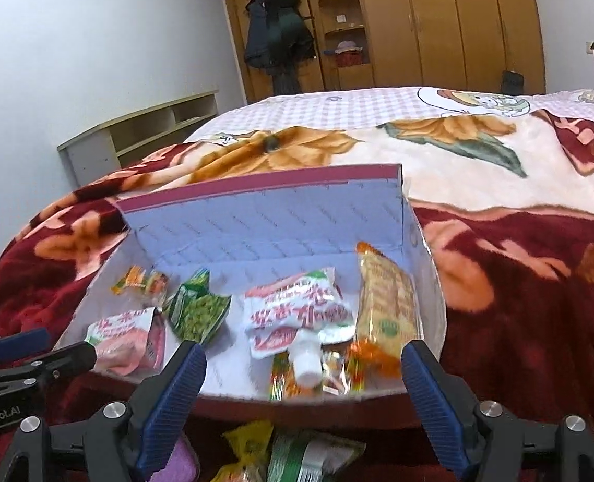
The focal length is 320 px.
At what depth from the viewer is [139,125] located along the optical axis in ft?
5.03

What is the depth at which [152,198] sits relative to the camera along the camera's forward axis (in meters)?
0.28

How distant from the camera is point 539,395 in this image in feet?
0.44

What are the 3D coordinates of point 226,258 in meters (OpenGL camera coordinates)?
(-0.072, -0.018, -0.320)

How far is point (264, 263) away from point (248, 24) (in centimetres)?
354.8

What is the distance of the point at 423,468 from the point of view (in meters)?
0.14

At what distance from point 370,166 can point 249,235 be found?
0.13 metres

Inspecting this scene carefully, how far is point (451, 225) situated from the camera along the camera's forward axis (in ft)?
0.97

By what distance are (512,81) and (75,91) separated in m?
3.12

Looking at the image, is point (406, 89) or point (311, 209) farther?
point (406, 89)

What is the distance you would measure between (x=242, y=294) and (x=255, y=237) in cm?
5.7

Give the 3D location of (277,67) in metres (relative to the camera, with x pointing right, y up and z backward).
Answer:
(-0.205, 1.805, -2.985)

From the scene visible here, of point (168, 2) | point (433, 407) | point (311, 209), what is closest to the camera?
point (433, 407)

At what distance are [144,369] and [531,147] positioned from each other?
0.68m

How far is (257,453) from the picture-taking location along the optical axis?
15.8 centimetres

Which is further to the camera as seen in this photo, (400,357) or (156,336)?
(156,336)

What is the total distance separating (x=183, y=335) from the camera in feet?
0.75

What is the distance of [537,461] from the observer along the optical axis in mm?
49

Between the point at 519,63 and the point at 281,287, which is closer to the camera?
the point at 281,287

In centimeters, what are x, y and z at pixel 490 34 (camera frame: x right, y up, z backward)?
(161.5, 179.7, -193.1)

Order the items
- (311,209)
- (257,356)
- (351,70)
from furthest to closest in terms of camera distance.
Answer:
1. (351,70)
2. (311,209)
3. (257,356)

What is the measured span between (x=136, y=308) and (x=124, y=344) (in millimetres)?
69

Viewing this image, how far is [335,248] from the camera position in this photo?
293 mm
